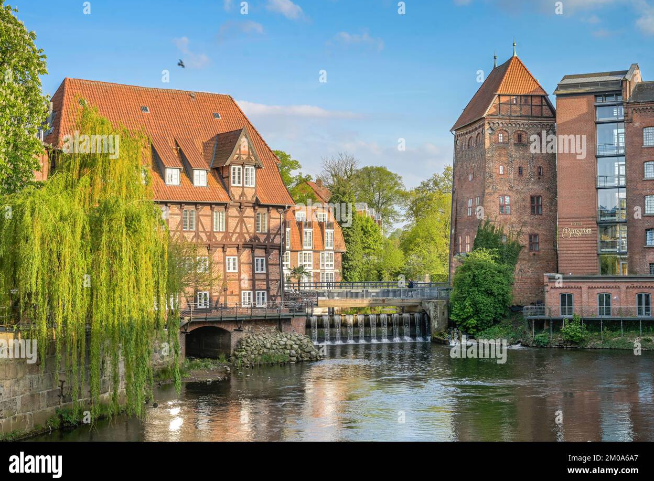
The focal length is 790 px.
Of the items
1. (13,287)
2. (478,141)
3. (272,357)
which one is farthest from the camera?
(478,141)

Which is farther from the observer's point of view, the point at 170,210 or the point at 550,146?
the point at 550,146

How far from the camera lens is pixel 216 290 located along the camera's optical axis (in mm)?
39923

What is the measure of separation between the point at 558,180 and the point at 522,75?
27.7 ft

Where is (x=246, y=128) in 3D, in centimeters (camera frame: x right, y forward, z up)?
(-427, 4174, 591)

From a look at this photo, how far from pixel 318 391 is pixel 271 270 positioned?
41.9ft

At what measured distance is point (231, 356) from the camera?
37.2 m

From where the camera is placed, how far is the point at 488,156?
52933 mm

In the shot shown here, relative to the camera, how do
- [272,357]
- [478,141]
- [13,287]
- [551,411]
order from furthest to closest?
1. [478,141]
2. [272,357]
3. [551,411]
4. [13,287]

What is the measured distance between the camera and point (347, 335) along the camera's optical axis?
161ft

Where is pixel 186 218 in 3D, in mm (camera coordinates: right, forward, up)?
(-7033, 39498, 1076)

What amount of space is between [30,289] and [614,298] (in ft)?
114

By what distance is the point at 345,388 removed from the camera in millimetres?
31275

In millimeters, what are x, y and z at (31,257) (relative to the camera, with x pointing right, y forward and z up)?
(-7997, 21327, -454)

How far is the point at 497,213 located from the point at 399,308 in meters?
9.70

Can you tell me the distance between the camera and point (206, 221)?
4000 centimetres

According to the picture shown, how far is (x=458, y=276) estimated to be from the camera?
49.4 m

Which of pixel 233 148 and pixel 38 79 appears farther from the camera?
pixel 233 148

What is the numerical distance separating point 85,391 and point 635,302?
3267cm

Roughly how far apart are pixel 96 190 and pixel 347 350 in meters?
23.1

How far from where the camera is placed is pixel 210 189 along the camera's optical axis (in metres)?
40.4

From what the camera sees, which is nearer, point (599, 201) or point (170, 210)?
point (170, 210)

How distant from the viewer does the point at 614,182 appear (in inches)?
1937
